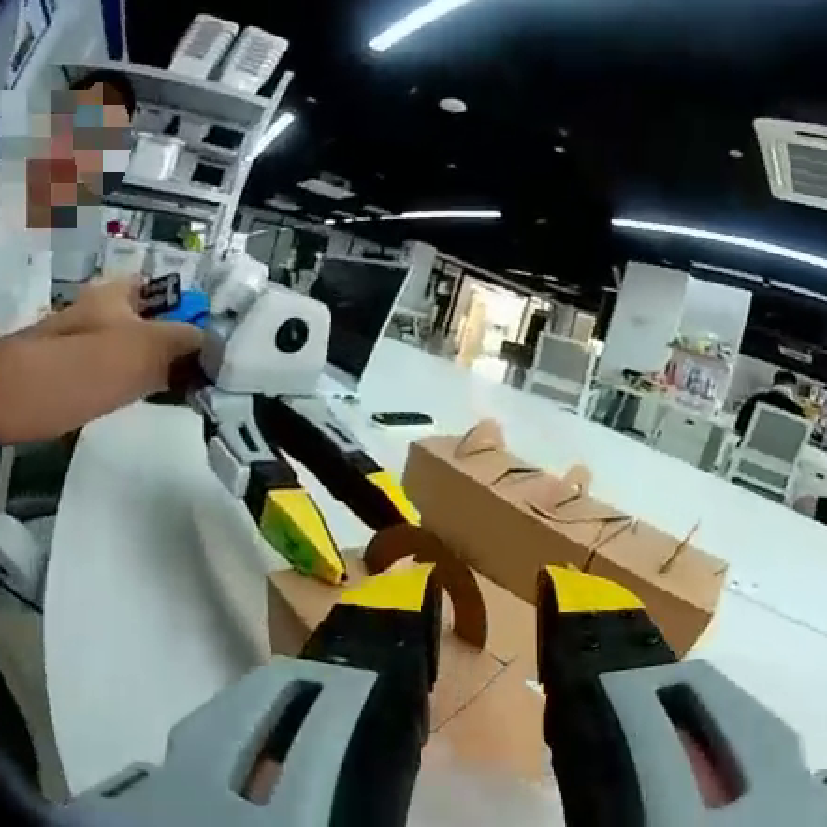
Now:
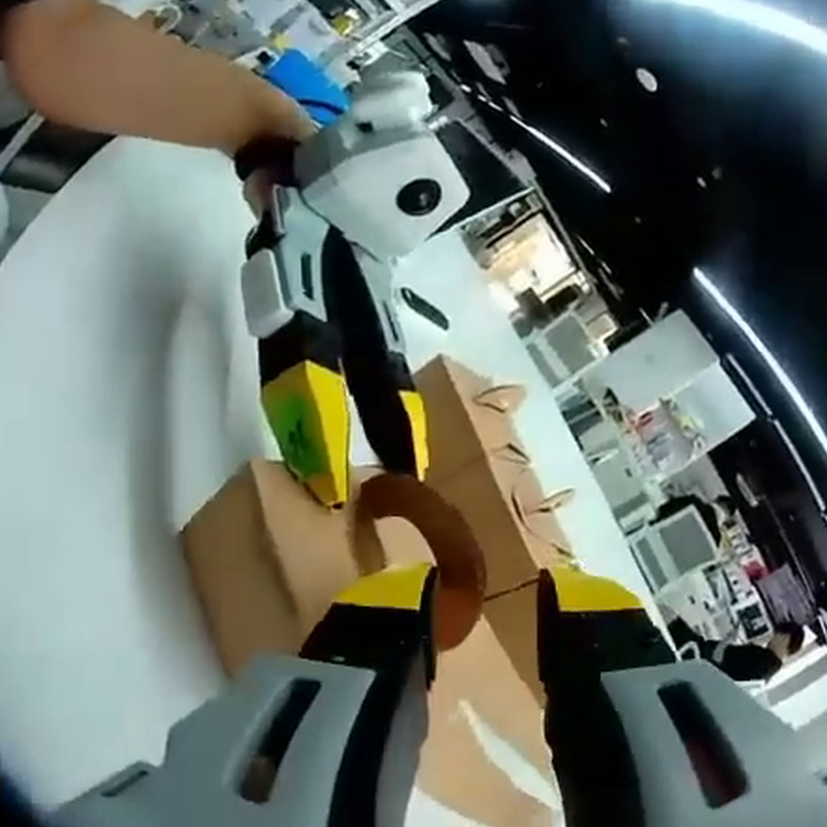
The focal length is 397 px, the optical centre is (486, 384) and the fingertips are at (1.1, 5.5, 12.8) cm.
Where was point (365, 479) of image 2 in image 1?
[364, 550]
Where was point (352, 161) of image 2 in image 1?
[231, 342]
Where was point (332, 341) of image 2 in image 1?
[284, 469]
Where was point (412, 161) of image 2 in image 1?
[268, 315]
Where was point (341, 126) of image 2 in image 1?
[212, 323]
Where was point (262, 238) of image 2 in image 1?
[208, 432]
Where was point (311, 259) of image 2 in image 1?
[246, 424]
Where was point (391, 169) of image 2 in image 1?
[259, 330]
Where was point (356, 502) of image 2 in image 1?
[364, 569]
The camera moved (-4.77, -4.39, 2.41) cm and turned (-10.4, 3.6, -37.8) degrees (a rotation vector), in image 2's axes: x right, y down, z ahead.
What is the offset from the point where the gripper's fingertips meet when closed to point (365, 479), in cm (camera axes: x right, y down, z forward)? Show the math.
Same point in image 1: (364, 550)
Lens distortion: large, but it mostly cancels out here
With the camera's turn undone = (364, 550) rotated by (10.4, -3.6, 37.8) degrees = (289, 365)
Disparity in y = 365 − 479 = -114 px
Pixels from centre = 365 − 384 = -19 px
Depth = (focal length × move down − pixels from centre × move ahead) ÷ disparity = (397 × (-4.39) − (-19) × 2.41) ÷ (-114) = (-1742.83 − (-45.79)) ÷ (-114) = -1697.04 ÷ (-114) = 14.9 cm
Right of the camera ≈ -4.8 cm
Down from the camera ≈ 3.8 cm
From the fingertips = (right, down, depth) − fingertips = (-4.8, 3.8, 14.9) − (1.1, 5.5, 12.8) = (-5.9, -1.7, 2.1) cm
Is that point where the fingertips would close? no
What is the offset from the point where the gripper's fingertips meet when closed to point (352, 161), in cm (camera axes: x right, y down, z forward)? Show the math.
Same point in image 1: (231, 342)
Lens distortion: too large to triangulate
Depth by eye ≈ 14.9 cm
Right of the camera ≈ -6.0 cm
Down from the camera ≈ -9.9 cm
From the fingertips = (right, down, depth) − fingertips = (-6.0, -9.9, 14.9) − (1.1, 5.5, 12.8) = (-7.1, -15.4, 2.1) cm
Is that point where the fingertips would close? no
